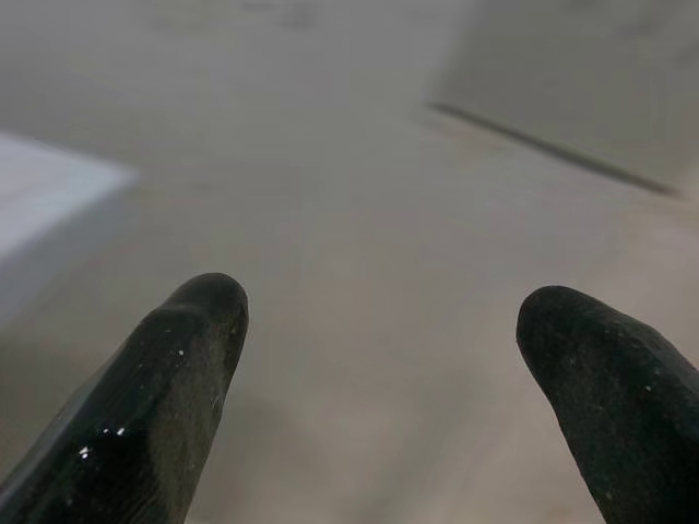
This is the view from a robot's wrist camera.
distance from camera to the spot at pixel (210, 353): 3.1 inches
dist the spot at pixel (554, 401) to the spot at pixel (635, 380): 0.9 inches
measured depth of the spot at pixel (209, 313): 3.2 inches
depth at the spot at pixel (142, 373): 2.4 inches
